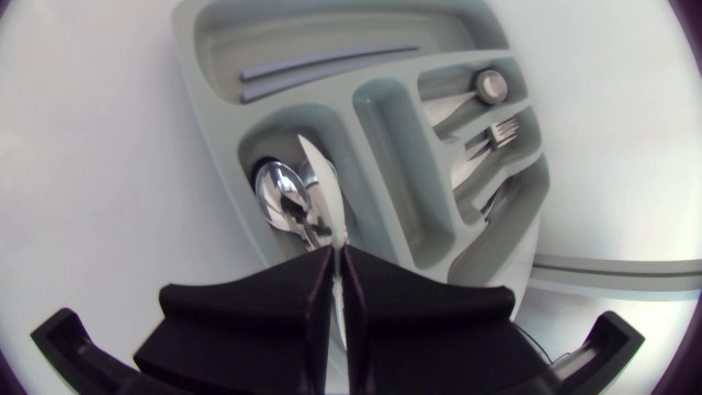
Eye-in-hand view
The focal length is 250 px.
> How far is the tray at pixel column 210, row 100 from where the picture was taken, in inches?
About 4.1 inches.
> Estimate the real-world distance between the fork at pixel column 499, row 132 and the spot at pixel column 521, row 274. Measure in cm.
About 25.7 centimeters.
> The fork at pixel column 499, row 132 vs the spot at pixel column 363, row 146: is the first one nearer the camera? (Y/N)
N.
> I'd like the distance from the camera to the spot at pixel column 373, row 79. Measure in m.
About 0.135 meters.
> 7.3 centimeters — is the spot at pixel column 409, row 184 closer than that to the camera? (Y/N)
N.
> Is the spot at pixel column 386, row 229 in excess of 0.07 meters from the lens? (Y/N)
Y.
